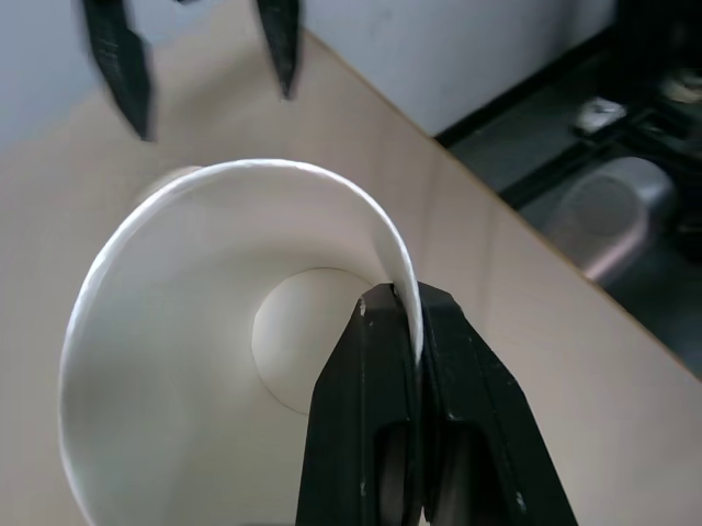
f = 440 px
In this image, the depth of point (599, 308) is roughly 10.5 in.
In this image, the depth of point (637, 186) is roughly 16.0 in.
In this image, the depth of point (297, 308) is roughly 5.5 in.
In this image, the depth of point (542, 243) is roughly 11.6 in.
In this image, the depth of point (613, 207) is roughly 16.5 in.
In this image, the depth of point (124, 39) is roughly 6.9 in.
